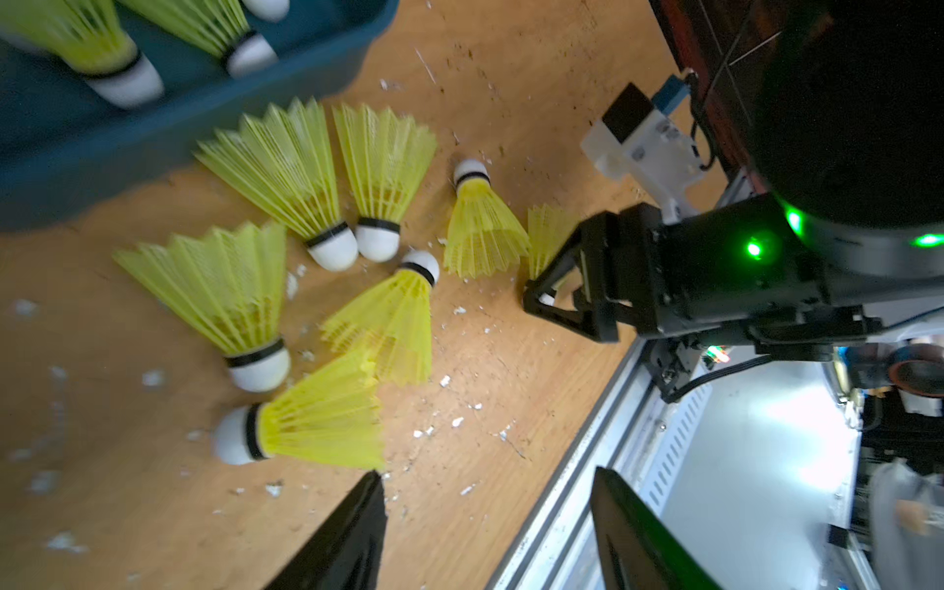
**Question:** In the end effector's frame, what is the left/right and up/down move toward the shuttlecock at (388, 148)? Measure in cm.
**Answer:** 5.2 centimetres left, then 7.4 centimetres up.

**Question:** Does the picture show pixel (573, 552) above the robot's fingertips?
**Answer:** No.

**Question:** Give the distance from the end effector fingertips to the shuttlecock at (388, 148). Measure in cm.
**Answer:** ~17.0 centimetres.

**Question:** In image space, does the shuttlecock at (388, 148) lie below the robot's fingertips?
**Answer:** No.

